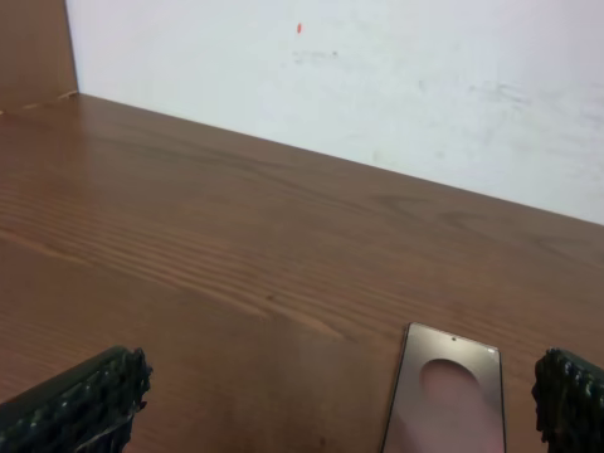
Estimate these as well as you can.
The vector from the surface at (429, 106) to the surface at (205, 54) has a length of 0.32 meters.
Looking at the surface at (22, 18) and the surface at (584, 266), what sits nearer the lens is the surface at (584, 266).
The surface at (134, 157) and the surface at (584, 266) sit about 0.56 meters from each other.
